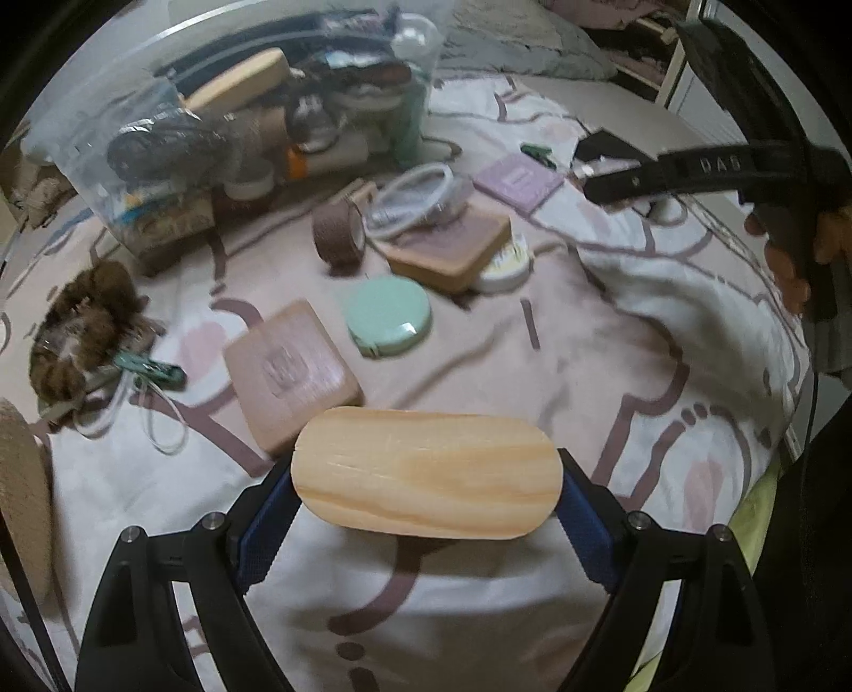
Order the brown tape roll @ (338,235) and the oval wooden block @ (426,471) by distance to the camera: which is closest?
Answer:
That would be the oval wooden block.
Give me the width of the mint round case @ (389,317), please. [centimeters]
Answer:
Something like 4.9 cm.
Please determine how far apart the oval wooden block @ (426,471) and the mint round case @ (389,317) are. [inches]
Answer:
It comes to 4.4 in.
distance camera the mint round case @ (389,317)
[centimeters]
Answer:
Close to 18.2 cm.
